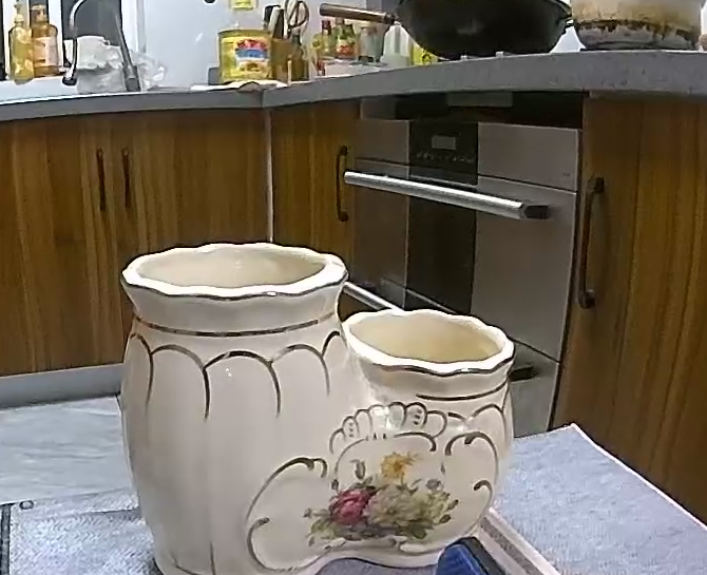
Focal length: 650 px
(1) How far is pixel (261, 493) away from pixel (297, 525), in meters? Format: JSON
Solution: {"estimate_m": 0.026}
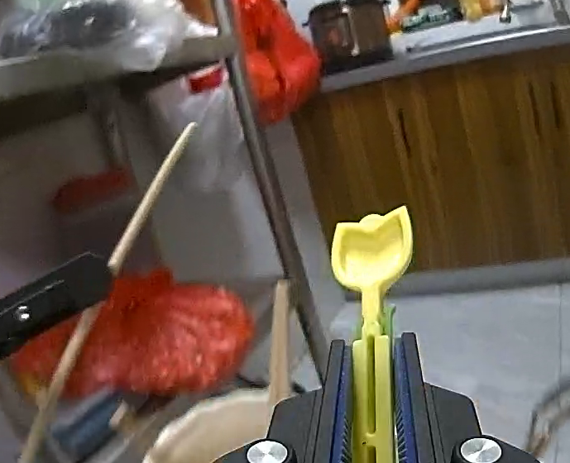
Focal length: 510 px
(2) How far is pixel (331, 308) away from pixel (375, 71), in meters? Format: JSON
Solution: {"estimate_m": 0.817}
